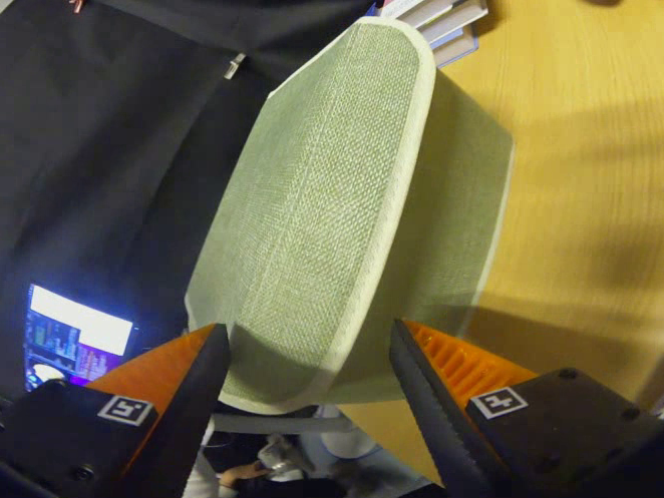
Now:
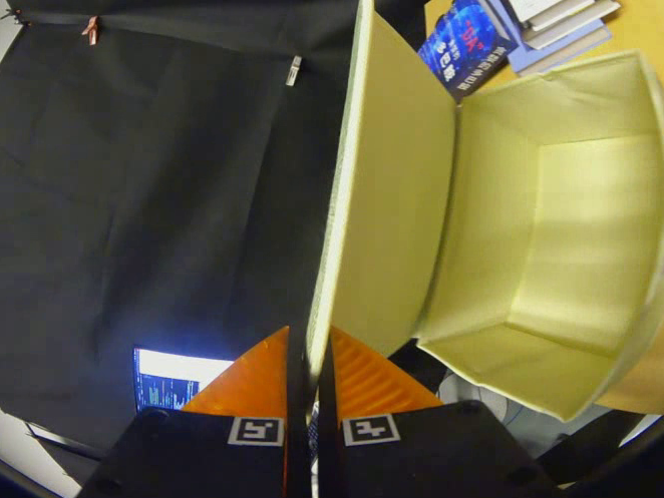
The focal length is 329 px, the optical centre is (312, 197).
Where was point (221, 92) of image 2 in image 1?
[166, 72]
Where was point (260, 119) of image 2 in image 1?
[192, 102]
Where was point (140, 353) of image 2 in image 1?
[35, 289]
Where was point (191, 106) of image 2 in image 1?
[137, 80]
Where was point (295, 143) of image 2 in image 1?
[217, 129]
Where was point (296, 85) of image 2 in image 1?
[233, 79]
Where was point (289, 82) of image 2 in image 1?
[227, 75]
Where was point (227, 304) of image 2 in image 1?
[120, 262]
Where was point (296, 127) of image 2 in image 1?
[222, 115]
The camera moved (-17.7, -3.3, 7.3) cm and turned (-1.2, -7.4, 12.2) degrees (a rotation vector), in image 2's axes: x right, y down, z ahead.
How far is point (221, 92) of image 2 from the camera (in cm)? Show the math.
In image 1: (166, 72)
Lens distortion: too large to triangulate
Estimated depth: about 94.0 cm
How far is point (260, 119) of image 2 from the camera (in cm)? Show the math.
In image 1: (192, 102)
Lens distortion: too large to triangulate
Estimated depth: about 96.8 cm
